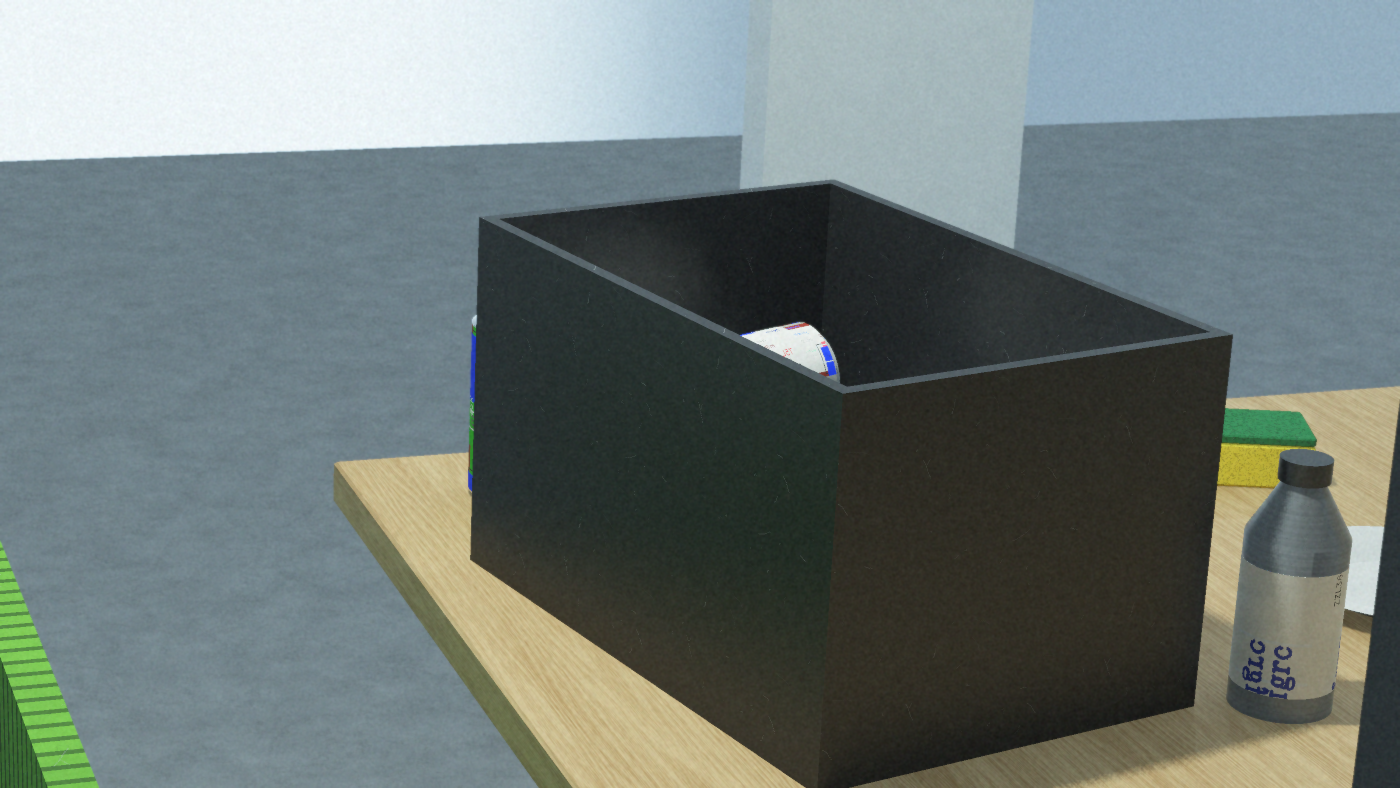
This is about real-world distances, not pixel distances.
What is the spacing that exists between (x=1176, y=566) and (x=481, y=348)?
0.444 meters

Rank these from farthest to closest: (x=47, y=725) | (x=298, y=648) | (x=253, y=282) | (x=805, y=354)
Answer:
(x=253, y=282)
(x=298, y=648)
(x=805, y=354)
(x=47, y=725)

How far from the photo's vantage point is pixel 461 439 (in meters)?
4.663

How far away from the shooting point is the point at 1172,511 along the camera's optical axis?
1.648 m

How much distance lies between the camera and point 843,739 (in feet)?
5.132

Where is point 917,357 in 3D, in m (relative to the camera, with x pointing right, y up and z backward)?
(0.135, 0.023, -1.870)

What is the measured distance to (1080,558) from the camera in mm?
1620

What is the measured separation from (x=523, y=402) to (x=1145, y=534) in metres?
0.383

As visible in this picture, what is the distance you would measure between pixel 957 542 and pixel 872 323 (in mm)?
360

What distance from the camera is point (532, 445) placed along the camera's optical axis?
5.840 ft

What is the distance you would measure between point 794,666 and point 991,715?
122mm

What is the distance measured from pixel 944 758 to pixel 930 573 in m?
0.111

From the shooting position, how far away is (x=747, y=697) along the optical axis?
1611 mm

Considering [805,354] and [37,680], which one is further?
[805,354]

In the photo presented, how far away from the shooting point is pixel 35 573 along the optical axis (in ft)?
13.259

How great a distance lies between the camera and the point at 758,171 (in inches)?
149.25

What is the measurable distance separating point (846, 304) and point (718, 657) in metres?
0.368

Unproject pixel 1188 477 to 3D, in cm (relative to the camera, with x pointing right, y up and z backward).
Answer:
(26.8, -4.6, -164.7)

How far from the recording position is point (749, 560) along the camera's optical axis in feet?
5.223

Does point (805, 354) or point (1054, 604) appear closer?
point (1054, 604)

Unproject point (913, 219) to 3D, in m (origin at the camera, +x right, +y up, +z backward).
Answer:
(0.132, 0.108, -1.855)

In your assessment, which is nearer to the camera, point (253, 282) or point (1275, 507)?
point (1275, 507)

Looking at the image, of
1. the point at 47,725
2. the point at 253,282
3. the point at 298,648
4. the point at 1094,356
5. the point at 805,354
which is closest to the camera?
the point at 47,725
